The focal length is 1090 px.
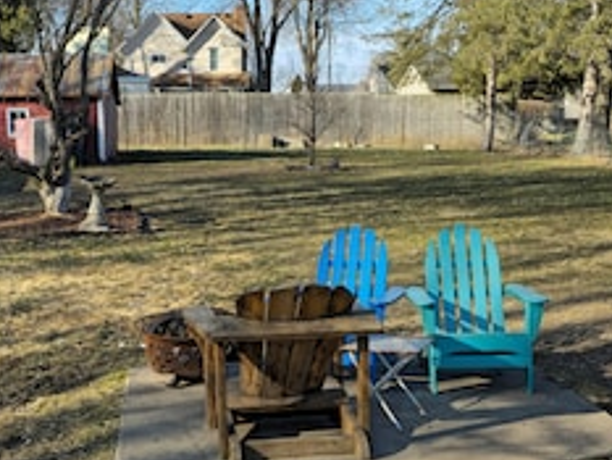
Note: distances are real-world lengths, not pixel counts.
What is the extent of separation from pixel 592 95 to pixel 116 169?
39.1ft

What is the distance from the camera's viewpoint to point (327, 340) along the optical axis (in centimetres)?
457

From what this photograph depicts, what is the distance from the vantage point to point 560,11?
2461 cm

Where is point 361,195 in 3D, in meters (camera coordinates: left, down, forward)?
(-0.90, -0.56, 18.16)

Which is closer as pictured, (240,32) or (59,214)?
(59,214)

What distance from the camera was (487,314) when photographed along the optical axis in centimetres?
590

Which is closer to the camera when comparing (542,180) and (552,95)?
(542,180)

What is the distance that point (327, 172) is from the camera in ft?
78.9

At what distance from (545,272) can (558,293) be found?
3.62ft

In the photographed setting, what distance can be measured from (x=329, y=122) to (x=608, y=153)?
32.3ft

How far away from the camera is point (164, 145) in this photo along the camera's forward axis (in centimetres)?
3681

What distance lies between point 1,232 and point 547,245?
21.0 ft

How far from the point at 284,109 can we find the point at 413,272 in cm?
2756

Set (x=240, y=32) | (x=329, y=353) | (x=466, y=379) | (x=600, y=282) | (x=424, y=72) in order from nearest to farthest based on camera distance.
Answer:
1. (x=329, y=353)
2. (x=466, y=379)
3. (x=600, y=282)
4. (x=424, y=72)
5. (x=240, y=32)

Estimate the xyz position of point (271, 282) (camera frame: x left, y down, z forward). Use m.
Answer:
(0.30, 0.45, 9.33)

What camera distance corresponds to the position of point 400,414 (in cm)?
526

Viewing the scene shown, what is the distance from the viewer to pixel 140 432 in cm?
499

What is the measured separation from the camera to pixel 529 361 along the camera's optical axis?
5507mm

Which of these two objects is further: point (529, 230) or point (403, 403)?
point (529, 230)

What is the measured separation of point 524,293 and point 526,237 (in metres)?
6.83

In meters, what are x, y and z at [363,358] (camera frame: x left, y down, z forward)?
(-0.24, 0.54, 4.57)

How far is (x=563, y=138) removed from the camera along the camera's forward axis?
3502 cm

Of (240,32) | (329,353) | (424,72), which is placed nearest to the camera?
(329,353)
